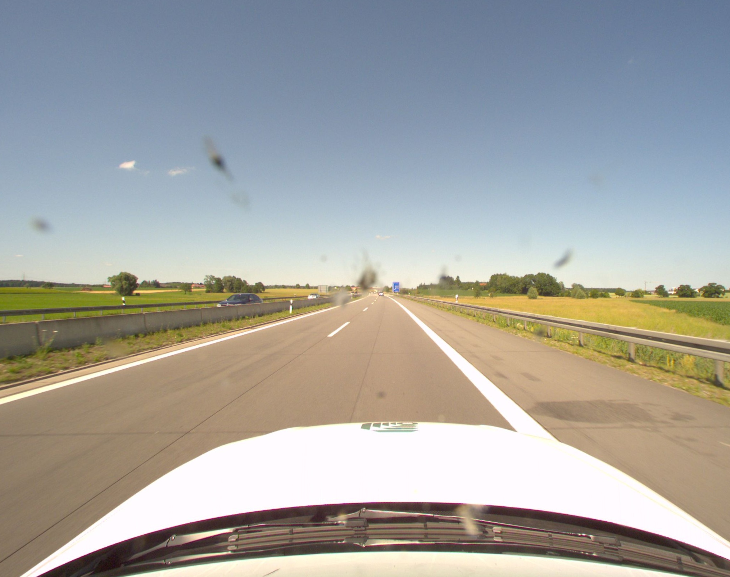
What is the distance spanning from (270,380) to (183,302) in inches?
1274

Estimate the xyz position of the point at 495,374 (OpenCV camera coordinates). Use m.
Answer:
(2.36, 1.54, 6.13)

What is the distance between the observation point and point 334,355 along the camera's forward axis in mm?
8674

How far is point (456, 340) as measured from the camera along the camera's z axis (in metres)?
10.7

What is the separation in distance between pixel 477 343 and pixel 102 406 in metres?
8.49

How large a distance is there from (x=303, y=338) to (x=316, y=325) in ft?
15.5

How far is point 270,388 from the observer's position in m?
5.67

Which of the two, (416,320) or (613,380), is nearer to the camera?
(613,380)

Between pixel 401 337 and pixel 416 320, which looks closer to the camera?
pixel 401 337

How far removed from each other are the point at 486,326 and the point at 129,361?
12425 millimetres

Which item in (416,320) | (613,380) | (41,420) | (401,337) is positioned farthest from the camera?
(416,320)

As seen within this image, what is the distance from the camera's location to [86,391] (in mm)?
5932

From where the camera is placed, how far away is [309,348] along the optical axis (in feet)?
32.1

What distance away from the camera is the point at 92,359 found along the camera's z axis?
28.0ft

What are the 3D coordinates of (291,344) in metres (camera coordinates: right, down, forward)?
(-2.18, 1.68, 10.68)

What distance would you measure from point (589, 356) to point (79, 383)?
1017cm

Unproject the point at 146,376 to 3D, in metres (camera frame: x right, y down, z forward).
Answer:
(-4.14, 1.67, 6.92)

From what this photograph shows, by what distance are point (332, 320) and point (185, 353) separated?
10757 mm

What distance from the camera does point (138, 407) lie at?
500cm

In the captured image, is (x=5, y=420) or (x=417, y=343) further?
(x=417, y=343)

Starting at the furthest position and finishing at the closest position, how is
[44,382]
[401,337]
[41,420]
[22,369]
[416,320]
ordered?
[416,320], [401,337], [22,369], [44,382], [41,420]

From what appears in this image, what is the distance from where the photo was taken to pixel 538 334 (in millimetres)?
11886

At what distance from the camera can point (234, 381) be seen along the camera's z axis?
249 inches
